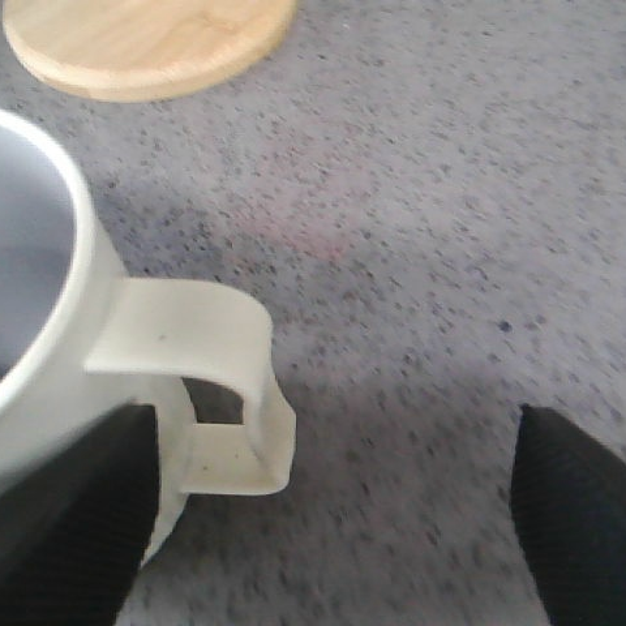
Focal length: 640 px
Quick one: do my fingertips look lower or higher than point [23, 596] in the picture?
higher
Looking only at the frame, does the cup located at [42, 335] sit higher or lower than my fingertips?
higher
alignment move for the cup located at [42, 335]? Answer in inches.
left by 2; up by 1
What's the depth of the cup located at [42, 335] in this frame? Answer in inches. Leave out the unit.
4
